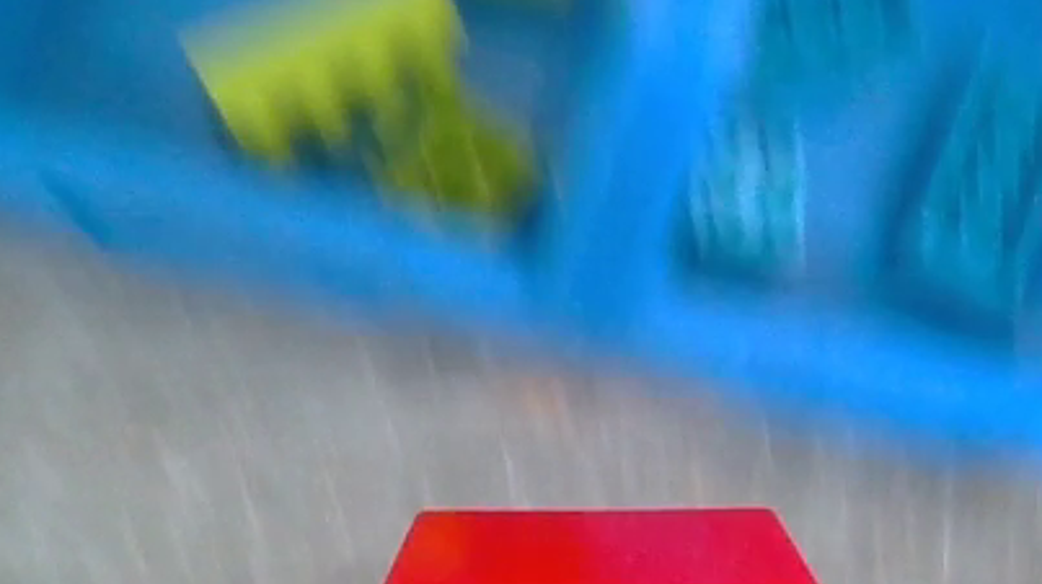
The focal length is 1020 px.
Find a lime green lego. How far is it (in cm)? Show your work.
Pixel: (321, 58)
Endpoints: (221, 113), (453, 6)
Size in pixels = √((453 - 221)² + (113 - 6)²) = 255 px
Real size ≈ 6.3 cm
Distance from the camera = focal length × real size / size in pixels = 1020 × 6.3 / 255 = 25.2 cm
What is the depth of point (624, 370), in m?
0.28
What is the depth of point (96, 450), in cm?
25.0
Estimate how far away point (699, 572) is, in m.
0.07
